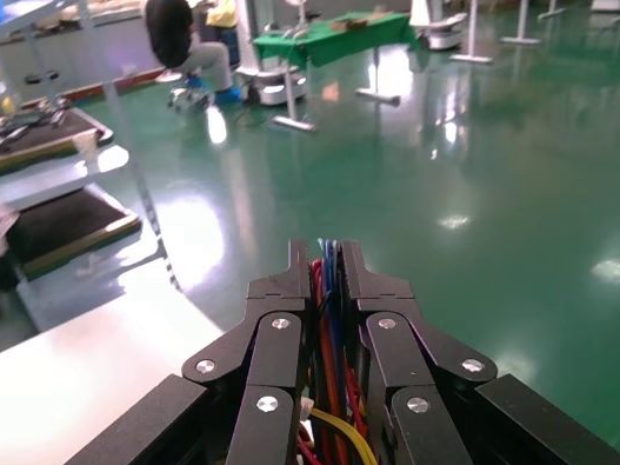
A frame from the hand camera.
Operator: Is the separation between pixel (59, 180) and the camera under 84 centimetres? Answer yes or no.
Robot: No
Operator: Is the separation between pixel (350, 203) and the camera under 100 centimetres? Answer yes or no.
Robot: No
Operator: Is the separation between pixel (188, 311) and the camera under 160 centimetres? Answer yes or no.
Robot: Yes
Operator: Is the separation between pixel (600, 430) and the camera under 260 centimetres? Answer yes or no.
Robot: Yes
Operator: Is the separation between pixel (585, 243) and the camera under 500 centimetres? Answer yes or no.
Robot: Yes
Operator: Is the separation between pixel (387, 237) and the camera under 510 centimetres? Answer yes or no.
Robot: Yes
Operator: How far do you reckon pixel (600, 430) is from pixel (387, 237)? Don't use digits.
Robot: One hundred twenty-five centimetres
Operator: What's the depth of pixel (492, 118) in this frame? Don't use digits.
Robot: Three hundred fifty-nine centimetres
